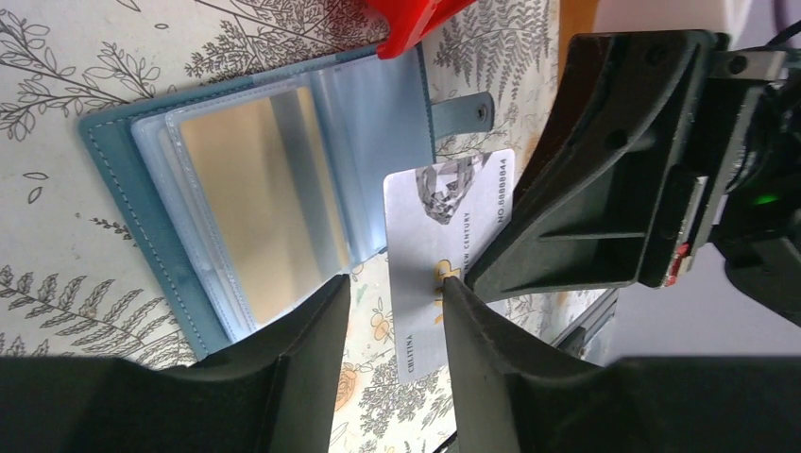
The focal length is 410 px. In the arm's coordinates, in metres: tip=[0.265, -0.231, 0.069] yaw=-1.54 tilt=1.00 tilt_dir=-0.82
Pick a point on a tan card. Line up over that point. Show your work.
Tan card: at (287, 249)
Where the gripper would land: (396, 281)
Offset right in the image: about -0.012 m
Offset up in the image: about 0.004 m
Image right, in the arm's axes = (cos(yaw), sin(yaw)) = (cos(-1.54), sin(-1.54)) = (0.031, -1.000)
Image up, in the arm's axes = (-sin(yaw), cos(yaw)) = (1.000, 0.031)
Move = offset right * image right + offset up * image up = -0.012 * (0.031, -1.000) + 0.004 * (1.000, 0.031) = (0.004, 0.012) m
Target = tip + move = (0.265, -0.231) + (0.004, 0.012) = (0.269, -0.219) m
Length of the move = sqrt(0.004^2 + 0.012^2) = 0.013 m
Lined up before moving (within 0.02 m)? 0.013 < 0.02, so yes
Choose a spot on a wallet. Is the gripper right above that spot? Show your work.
Wallet: at (246, 162)
Where the gripper would land: (396, 281)
Offset right in the image: about -0.028 m
Offset up in the image: about 0.042 m
Image right, in the arm's axes = (cos(yaw), sin(yaw)) = (cos(-1.54), sin(-1.54)) = (0.031, -1.000)
Image up, in the arm's axes = (-sin(yaw), cos(yaw)) = (1.000, 0.031)
Move = offset right * image right + offset up * image up = -0.028 * (0.031, -1.000) + 0.042 * (1.000, 0.031) = (0.041, 0.029) m
Target = tip + move = (0.265, -0.231) + (0.041, 0.029) = (0.306, -0.202) m
Length of the move = sqrt(0.041^2 + 0.029^2) = 0.050 m
Lined up (within 0.02 m)? 0.050 >= 0.02, so no
